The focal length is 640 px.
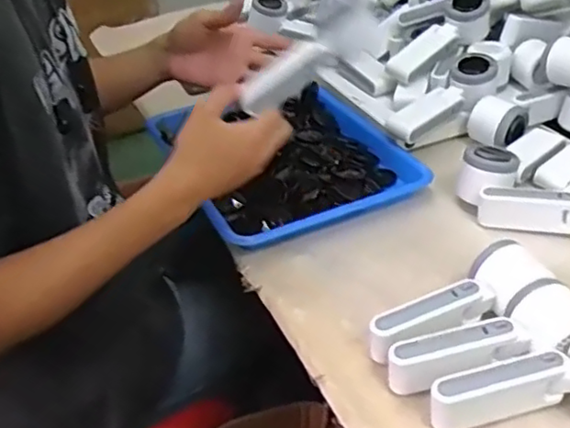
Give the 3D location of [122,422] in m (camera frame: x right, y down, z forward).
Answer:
(-0.189, 0.242, 0.747)

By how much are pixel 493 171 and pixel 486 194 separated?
38 mm

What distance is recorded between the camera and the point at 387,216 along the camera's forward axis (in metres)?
0.69

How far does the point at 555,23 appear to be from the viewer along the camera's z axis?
0.88 meters

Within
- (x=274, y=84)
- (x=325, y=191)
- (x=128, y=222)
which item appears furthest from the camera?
(x=325, y=191)

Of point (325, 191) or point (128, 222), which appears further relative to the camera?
point (325, 191)

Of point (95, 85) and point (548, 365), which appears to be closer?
point (548, 365)

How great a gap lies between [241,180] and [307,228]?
83 millimetres

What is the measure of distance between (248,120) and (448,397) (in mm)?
334

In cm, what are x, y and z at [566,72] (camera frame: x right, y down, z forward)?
(35.0, -17.6, 78.5)

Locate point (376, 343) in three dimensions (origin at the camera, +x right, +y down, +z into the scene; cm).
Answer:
(7.5, 10.6, 52.0)

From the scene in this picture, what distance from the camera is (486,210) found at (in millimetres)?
666

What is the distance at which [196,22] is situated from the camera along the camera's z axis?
0.76m

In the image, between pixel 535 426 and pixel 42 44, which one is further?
pixel 42 44

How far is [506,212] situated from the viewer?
65.8 centimetres

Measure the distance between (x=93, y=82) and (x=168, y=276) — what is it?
0.26 m

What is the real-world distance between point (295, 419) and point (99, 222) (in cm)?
44.1

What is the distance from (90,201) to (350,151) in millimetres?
333

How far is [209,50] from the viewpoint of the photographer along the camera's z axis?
76.5cm

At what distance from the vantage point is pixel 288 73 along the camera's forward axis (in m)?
0.66

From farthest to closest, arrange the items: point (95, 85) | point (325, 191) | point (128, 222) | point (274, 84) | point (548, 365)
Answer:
1. point (95, 85)
2. point (325, 191)
3. point (274, 84)
4. point (128, 222)
5. point (548, 365)

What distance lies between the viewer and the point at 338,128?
882mm

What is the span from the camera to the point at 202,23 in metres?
0.74
